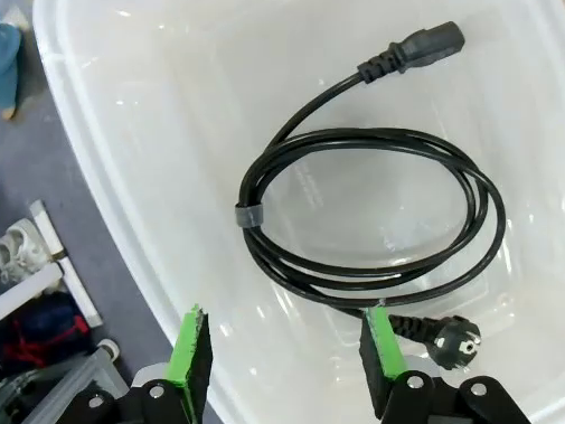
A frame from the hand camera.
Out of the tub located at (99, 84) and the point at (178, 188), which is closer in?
tub located at (99, 84)
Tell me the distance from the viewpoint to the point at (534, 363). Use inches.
8.2
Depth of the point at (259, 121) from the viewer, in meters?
0.261
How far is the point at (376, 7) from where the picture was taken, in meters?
0.232
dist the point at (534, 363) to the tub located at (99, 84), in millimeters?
292
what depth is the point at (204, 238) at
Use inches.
9.0
